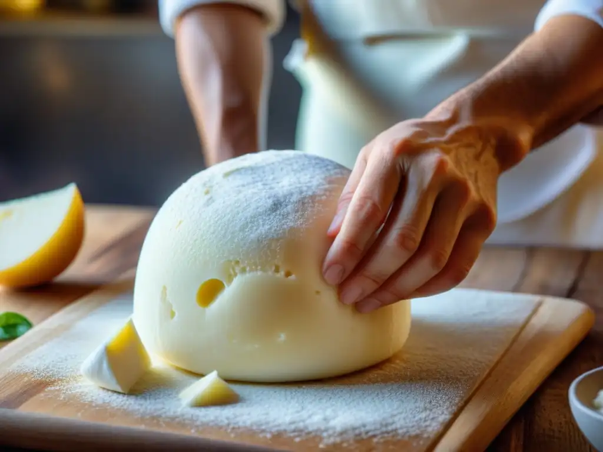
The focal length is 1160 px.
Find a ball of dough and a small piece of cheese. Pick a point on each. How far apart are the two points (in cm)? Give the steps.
Ball of dough: at (256, 276), depth ≈ 84.0 cm
Small piece of cheese: at (118, 361), depth ≈ 83.4 cm
Offset in the image plane ≈ 11.6 cm
Depth offset = 84.0 - 83.4 = 0.6 cm
Distance = sqrt(offset in the image plane^2 + depth offset^2) = sqrt(11.6^2 + 0.6^2) = 11.6 cm
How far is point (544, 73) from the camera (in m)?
0.98
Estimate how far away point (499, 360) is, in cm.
88.6
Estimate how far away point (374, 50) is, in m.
1.23
